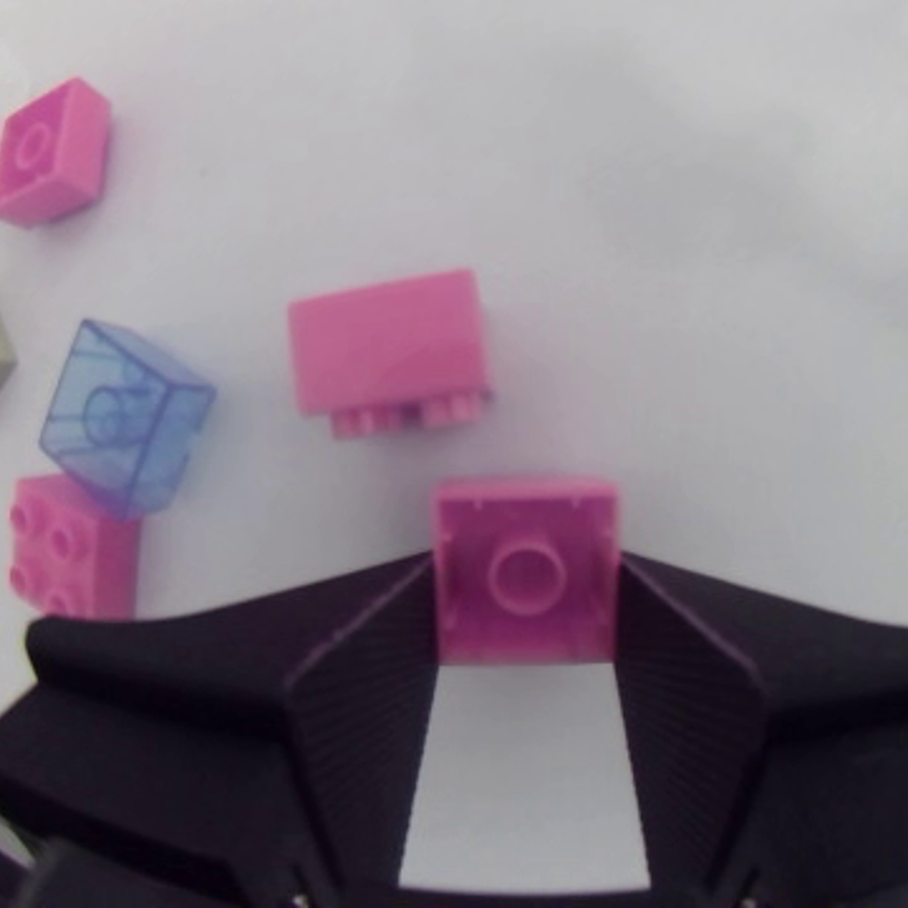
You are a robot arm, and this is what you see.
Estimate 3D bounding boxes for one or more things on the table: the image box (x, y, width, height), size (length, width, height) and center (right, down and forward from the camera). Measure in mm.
transparent blue toy block: [40, 320, 177, 197], [36, 35, 22], [-72, -7, 115] mm

